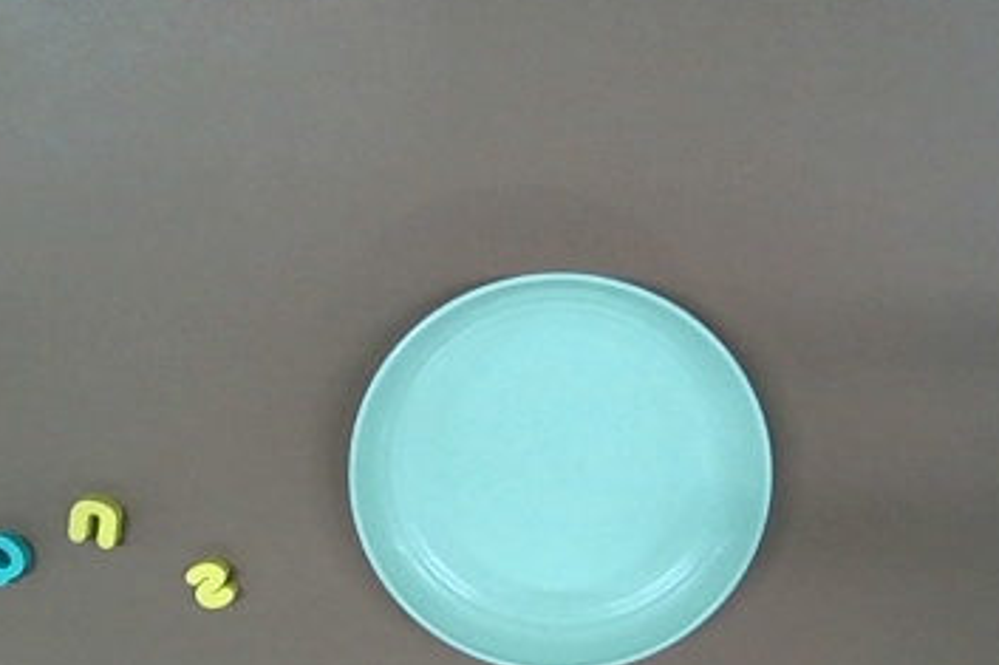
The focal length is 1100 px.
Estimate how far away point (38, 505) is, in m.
0.546
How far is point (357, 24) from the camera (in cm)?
47.9
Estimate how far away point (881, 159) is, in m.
0.494
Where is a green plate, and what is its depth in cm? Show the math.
Location: (558, 471)
Edges: (349, 473), (774, 473)
Span in the image = 774 - 349 = 425 px
Real span ≈ 19.9 cm
Distance = focal length * real span / span in the image = 1100 * 19.9 / 425 = 51.5 cm
